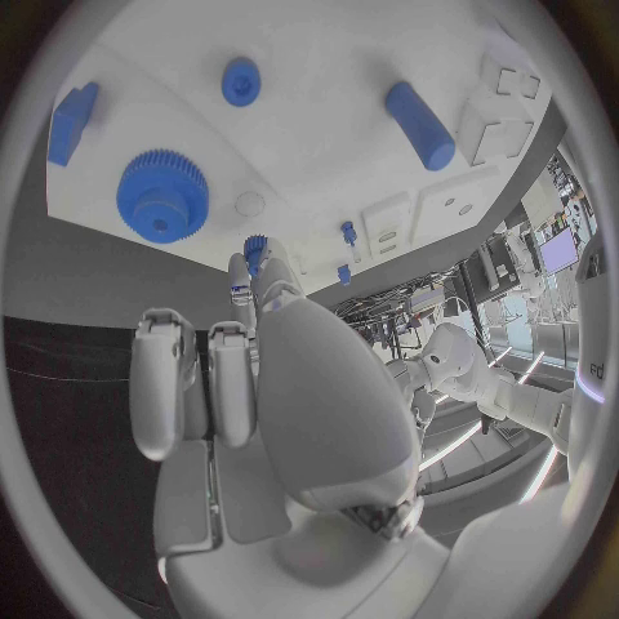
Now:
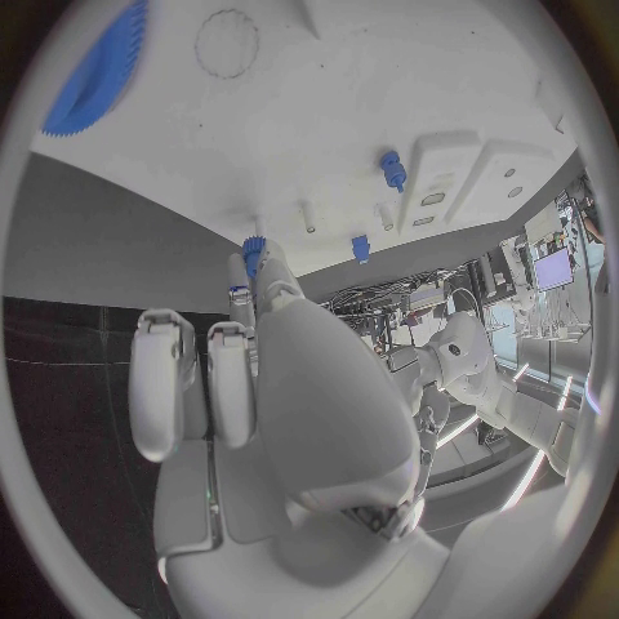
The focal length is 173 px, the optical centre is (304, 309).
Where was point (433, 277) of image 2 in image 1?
[427, 281]
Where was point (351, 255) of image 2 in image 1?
[337, 279]
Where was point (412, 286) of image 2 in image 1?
[408, 292]
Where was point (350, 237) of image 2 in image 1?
[334, 267]
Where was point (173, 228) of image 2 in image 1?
[214, 277]
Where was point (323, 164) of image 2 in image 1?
[304, 238]
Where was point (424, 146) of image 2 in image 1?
[366, 215]
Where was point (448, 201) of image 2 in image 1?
[402, 234]
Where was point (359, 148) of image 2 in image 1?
[324, 226]
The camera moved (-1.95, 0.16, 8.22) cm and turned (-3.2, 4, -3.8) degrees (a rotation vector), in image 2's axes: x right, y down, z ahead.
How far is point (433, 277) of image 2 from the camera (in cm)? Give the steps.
Same point in image 1: (427, 281)
Lens distortion: too large to triangulate
Estimated depth ~ 50.5 cm
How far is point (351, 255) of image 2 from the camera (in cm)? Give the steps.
Same point in image 1: (337, 279)
Lens distortion: too large to triangulate
Estimated depth ~ 25.0 cm
